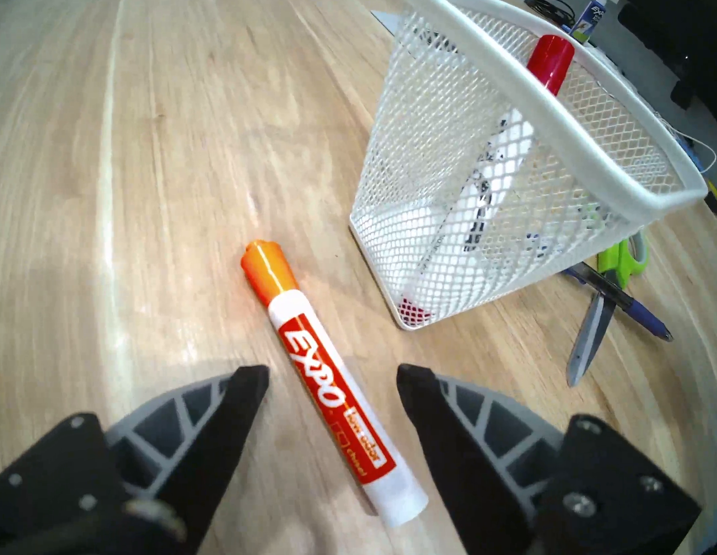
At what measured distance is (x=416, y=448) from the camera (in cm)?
12.9

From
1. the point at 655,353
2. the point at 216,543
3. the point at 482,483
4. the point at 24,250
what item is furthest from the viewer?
the point at 655,353

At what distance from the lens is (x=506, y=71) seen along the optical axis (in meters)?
0.065

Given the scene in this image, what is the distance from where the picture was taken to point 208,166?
0.165 m

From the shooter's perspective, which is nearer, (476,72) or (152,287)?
(476,72)

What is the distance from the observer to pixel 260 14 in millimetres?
272

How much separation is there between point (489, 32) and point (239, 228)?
0.134 metres

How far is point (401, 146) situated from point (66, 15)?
34.9cm

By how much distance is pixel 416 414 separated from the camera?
0.103 metres

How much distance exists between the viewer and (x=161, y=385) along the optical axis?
4.33 inches

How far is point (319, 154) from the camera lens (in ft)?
0.643

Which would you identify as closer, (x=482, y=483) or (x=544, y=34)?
(x=482, y=483)

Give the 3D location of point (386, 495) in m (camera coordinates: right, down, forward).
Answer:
(0.010, 0.073, 0.102)

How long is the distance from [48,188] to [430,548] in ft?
0.766

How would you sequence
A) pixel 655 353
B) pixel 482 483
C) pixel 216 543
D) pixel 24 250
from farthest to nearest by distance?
1. pixel 655 353
2. pixel 24 250
3. pixel 216 543
4. pixel 482 483

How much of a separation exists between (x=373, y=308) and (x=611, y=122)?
0.130 metres

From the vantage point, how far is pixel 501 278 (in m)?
0.097

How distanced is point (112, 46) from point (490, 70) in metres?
0.276

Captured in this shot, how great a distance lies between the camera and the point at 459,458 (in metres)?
0.078

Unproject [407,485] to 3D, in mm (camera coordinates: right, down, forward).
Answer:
(17, 71, 105)

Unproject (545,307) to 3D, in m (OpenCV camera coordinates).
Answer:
(0.114, 0.018, 0.194)

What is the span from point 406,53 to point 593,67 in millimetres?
90
